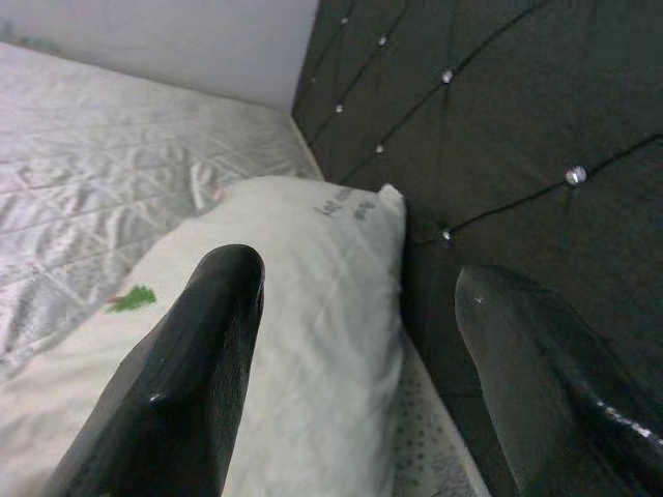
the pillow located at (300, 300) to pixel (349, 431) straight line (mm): 124
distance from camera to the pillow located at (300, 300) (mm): 390
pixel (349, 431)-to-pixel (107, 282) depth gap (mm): 231
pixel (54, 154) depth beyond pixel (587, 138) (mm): 318
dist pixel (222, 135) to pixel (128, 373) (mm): 1035
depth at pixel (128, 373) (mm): 63
